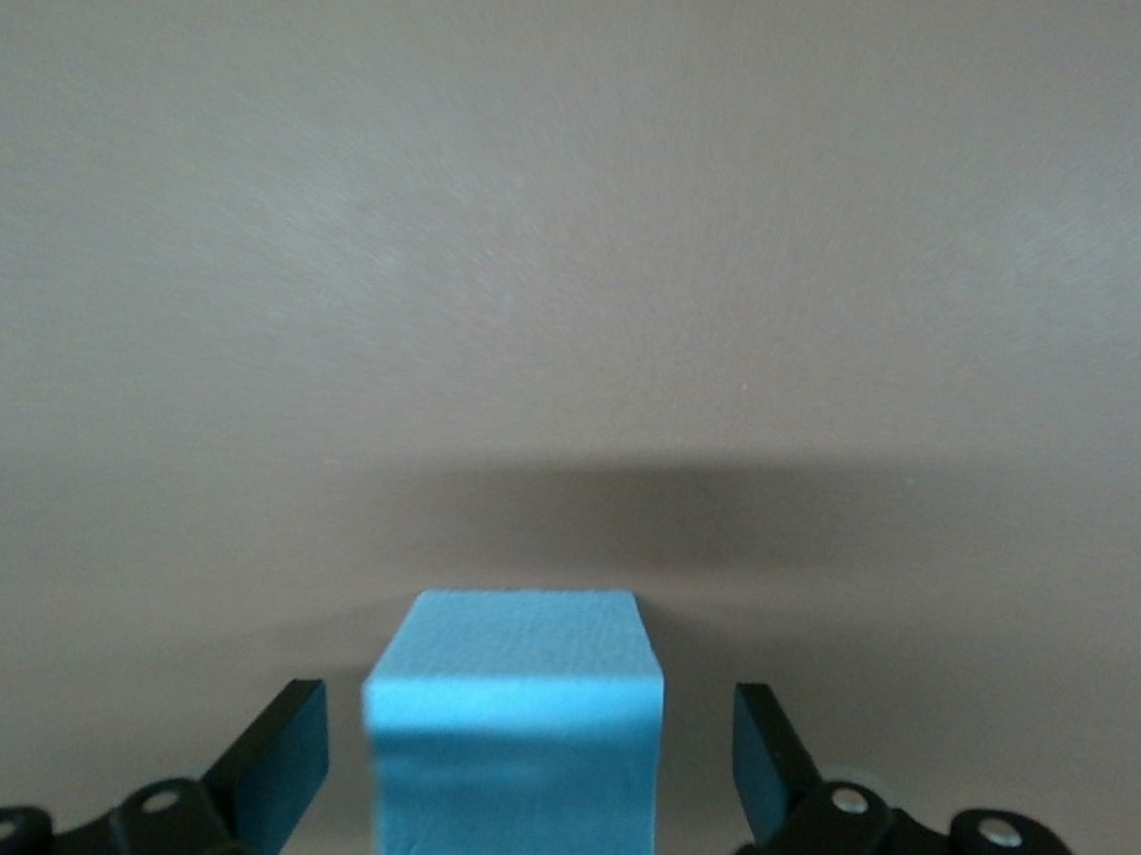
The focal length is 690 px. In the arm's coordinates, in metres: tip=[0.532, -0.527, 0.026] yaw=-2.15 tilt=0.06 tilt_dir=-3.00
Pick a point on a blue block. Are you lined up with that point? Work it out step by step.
Blue block: at (512, 702)
Spot straight below the gripper: (532, 696)
Error right in the picture ~ -0.003 m
Error up in the picture ~ 0.012 m
Picture right, in the arm's axes = (cos(yaw), sin(yaw)) = (cos(-2.15), sin(-2.15)) = (-0.547, -0.837)
Picture up, in the arm's axes = (-sin(yaw), cos(yaw)) = (0.837, -0.547)
Move = error right * picture right + error up * picture up = -0.003 * (-0.547, -0.837) + 0.012 * (0.837, -0.547) = (0.012, -0.004) m
Target = tip + move = (0.532, -0.527) + (0.012, -0.004) = (0.544, -0.531) m
Distance to move = sqrt(0.012**2 + (-0.004)**2) = 0.013 m
Lined up (within 0.02 m)? 0.013 < 0.02, so yes
